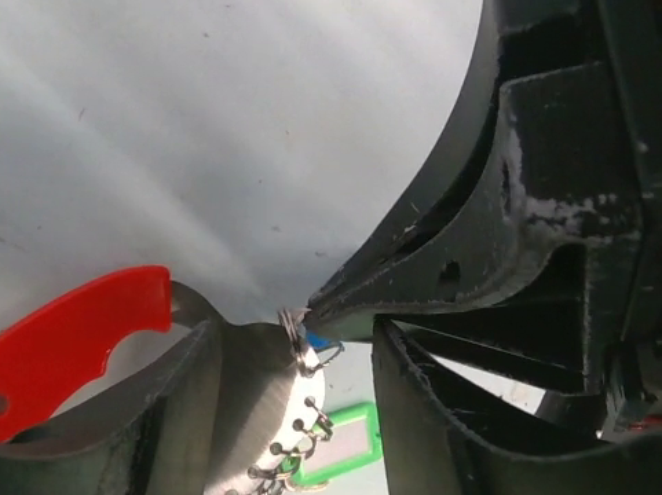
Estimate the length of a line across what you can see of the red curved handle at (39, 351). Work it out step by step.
Real span ≈ 2.7 cm
Endpoints: (18, 322), (71, 394)
Span in pixels = √((71 − 18)² + (394 − 322)²) = 89 px
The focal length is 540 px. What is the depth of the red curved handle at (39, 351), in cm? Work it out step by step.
Depth = focal length × real span / span in pixels = 540 × 2.7 / 89 = 16.4 cm
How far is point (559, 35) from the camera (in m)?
0.073
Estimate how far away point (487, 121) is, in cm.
9.6
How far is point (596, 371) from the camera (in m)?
0.116
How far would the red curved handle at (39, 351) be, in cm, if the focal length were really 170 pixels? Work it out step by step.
Depth = focal length × real span / span in pixels = 170 × 2.7 / 89 = 5.2 cm
